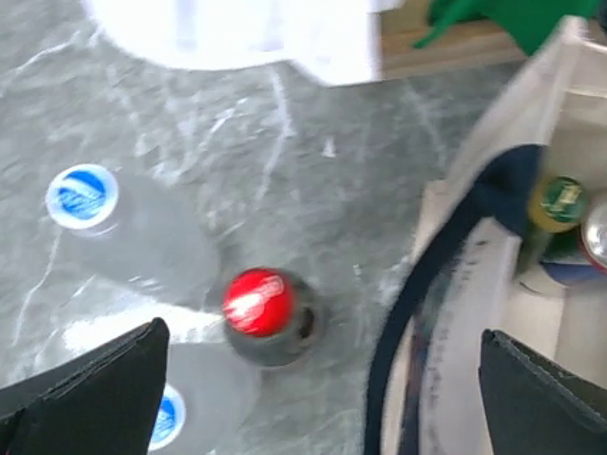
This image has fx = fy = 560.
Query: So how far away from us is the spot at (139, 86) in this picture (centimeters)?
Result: 49.8 centimeters
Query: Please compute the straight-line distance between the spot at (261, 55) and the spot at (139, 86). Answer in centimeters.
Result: 32.2 centimeters
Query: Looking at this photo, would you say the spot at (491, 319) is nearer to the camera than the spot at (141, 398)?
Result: nope
